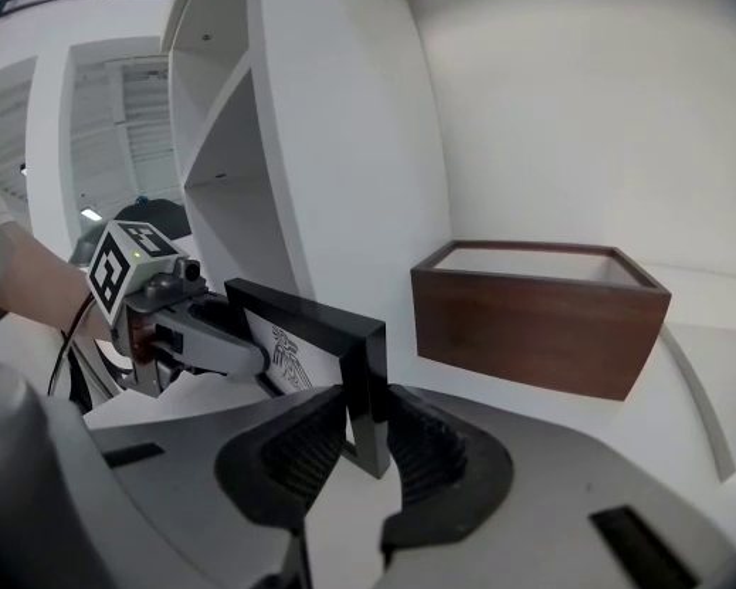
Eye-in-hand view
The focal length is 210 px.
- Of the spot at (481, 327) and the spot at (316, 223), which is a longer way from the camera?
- The spot at (481, 327)
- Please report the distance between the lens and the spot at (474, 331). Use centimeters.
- 16.6 centimeters
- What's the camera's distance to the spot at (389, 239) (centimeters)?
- 15.2 centimeters
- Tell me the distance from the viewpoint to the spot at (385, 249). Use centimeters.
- 15.0 centimeters
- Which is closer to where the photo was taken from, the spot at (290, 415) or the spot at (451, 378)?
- The spot at (290, 415)
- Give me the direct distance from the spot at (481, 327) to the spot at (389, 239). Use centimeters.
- 10.1 centimeters
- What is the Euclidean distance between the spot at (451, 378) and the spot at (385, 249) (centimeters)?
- 13.2 centimeters
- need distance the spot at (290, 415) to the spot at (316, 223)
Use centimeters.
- 8.6 centimeters
